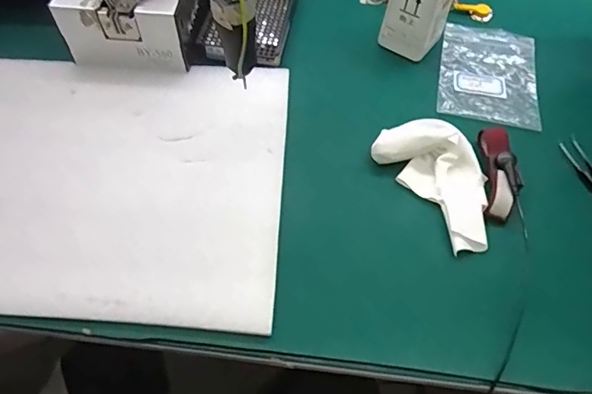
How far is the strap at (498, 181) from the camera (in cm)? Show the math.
Edge pixels: (494, 126), (504, 224)
Real size ≈ 8.4 cm
Size in pixels = √((504 - 494)² + (224 - 126)²) = 99 px
Focal length ≈ 460 px
Depth = focal length × real size / size in pixels = 460 × 8.4 / 99 = 39.0 cm
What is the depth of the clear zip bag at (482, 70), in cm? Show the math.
Edge pixels: (490, 28), (490, 122)
Real size ≈ 9.7 cm
Size in pixels = 122 - 28 = 94 px
Depth = focal length × real size / size in pixels = 460 × 9.7 / 94 = 47.5 cm
